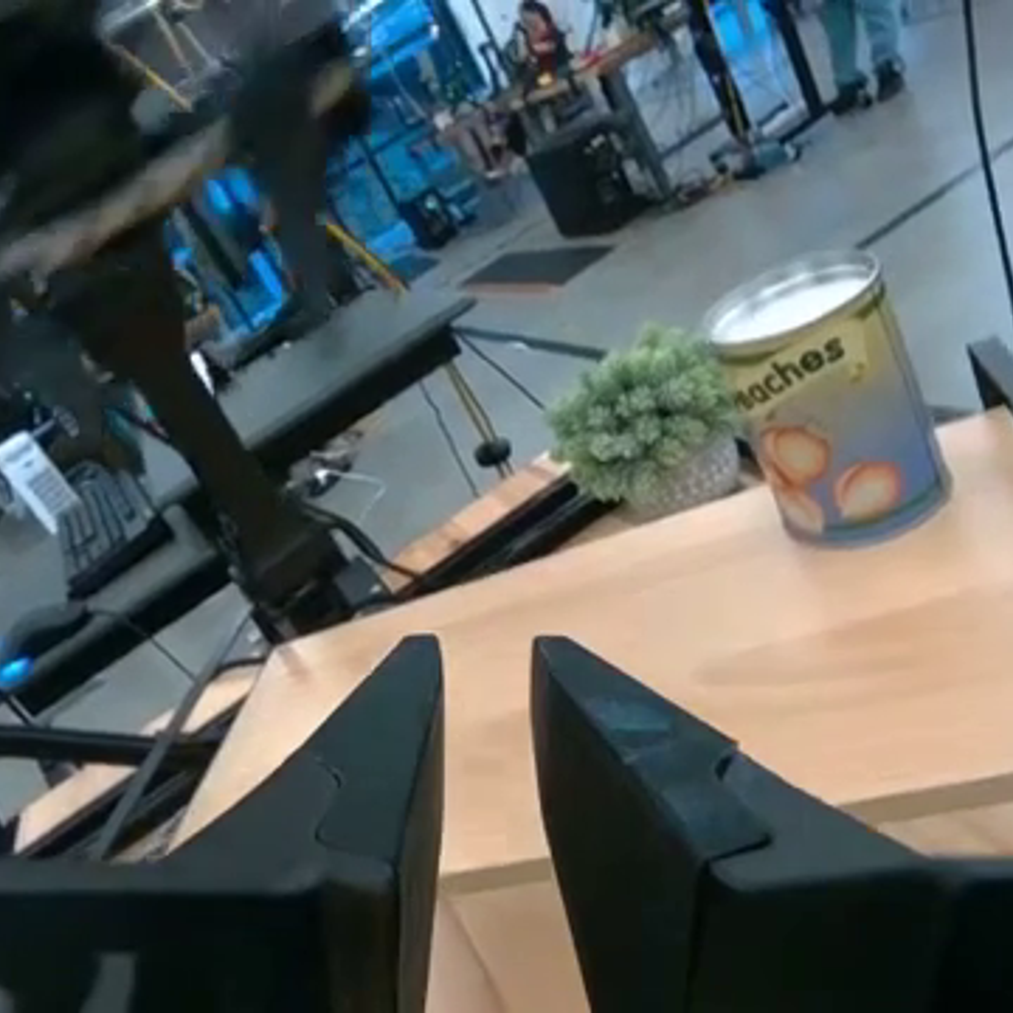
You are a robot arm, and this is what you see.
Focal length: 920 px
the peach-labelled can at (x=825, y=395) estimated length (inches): 5
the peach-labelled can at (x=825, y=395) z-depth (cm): 34
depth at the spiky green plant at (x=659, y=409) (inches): 26
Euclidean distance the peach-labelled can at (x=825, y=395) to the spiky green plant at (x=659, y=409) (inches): 13
